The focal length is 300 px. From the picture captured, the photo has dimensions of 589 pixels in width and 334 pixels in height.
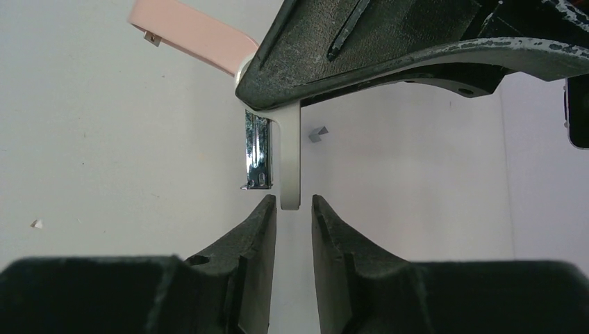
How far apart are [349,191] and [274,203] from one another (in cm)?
17.8

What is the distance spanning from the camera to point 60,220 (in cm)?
17.0

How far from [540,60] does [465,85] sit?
0.046 metres

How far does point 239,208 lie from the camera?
232 mm

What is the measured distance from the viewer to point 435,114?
40.2 centimetres

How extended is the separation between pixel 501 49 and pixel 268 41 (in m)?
0.078

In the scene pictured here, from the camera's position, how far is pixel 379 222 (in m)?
0.320

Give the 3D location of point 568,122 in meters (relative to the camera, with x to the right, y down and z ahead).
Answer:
(0.133, -0.022, 0.145)

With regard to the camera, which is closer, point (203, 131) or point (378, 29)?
point (378, 29)

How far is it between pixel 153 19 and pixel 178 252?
0.492 feet

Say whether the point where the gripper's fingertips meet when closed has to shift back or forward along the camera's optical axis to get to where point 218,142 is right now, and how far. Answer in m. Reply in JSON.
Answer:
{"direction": "forward", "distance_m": 0.078}

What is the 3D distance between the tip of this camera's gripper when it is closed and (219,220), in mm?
95

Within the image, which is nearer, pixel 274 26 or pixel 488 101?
pixel 274 26

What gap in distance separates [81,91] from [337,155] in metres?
0.209

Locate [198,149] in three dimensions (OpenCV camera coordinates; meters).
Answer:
(-0.072, -0.013, 0.218)

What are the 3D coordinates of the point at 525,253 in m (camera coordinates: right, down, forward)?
(0.390, 0.147, 0.504)

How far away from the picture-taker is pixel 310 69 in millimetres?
107

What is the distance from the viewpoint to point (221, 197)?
0.225m

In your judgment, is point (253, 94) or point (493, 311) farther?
point (253, 94)

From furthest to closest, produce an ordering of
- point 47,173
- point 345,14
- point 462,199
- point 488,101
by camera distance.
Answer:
point 488,101 > point 462,199 > point 47,173 > point 345,14

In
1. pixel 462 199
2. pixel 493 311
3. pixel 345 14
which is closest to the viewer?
pixel 493 311

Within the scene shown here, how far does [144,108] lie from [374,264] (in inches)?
7.41

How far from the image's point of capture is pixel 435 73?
140 mm

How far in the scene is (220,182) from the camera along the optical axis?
0.225 m

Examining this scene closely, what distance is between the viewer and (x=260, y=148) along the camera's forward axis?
12.1cm

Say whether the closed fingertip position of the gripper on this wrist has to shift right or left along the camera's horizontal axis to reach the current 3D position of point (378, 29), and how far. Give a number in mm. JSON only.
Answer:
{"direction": "right", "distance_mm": 30}

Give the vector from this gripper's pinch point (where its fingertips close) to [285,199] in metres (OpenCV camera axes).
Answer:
(-0.003, -0.004, -0.030)
